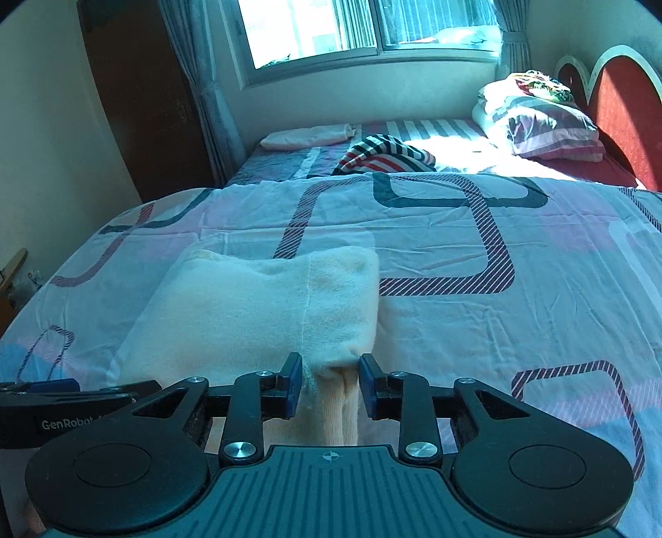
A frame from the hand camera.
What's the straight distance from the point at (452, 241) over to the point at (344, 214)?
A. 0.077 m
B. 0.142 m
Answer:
B
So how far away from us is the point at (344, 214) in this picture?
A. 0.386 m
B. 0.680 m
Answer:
A
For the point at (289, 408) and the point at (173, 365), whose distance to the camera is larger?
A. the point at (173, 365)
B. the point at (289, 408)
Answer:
A
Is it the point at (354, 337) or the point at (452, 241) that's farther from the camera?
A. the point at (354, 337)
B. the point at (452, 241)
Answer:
B
